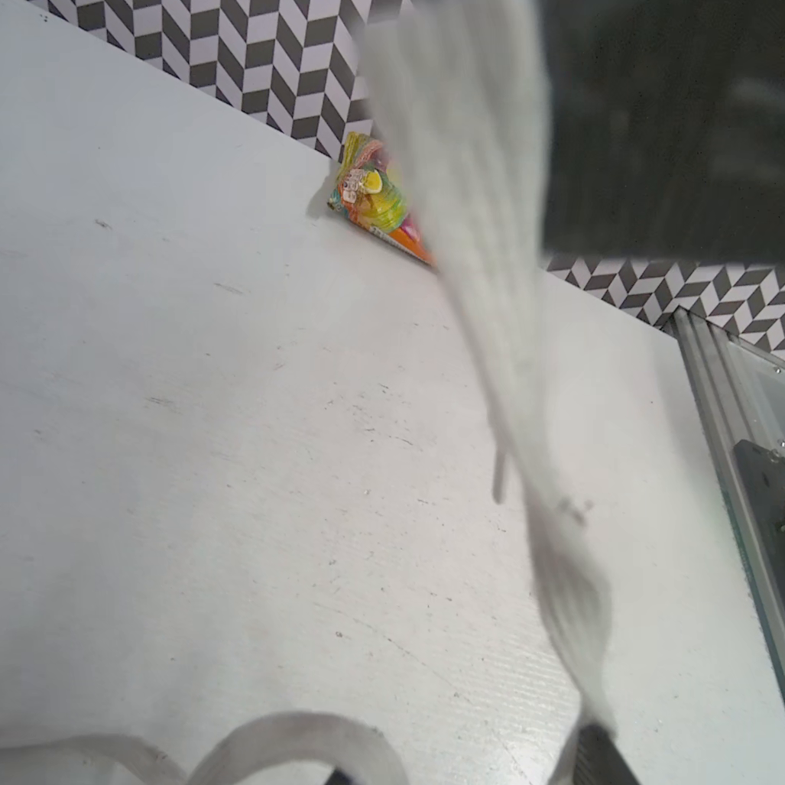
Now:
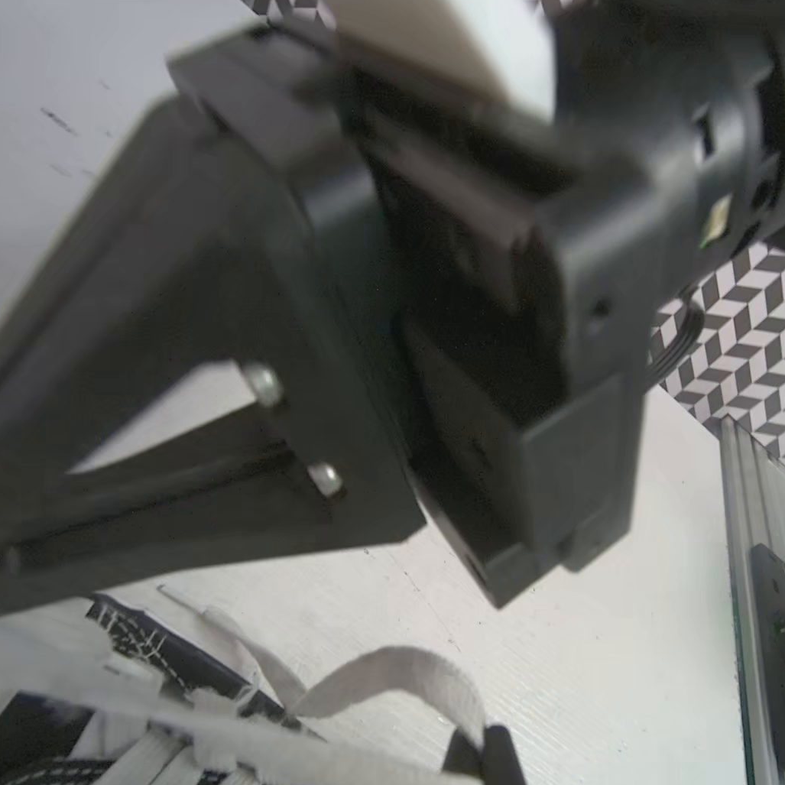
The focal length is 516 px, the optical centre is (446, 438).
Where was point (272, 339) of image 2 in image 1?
moved
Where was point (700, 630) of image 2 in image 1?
[705, 558]
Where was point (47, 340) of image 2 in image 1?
moved
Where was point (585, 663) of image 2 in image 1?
[602, 649]
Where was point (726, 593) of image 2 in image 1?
[720, 504]
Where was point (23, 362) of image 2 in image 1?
moved
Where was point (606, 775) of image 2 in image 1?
[650, 762]
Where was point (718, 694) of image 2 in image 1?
[737, 618]
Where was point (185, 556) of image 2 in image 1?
moved
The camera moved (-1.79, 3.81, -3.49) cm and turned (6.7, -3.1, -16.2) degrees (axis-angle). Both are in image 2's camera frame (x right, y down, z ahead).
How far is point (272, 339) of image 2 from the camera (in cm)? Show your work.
Match in image 1: it moved, so can't triangulate
Depth: about 6.4 cm
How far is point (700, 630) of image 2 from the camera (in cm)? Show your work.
Match in image 1: (705, 558)
Lens distortion: small, but non-square pixels can throw off triangulation
Depth: about 36.6 cm
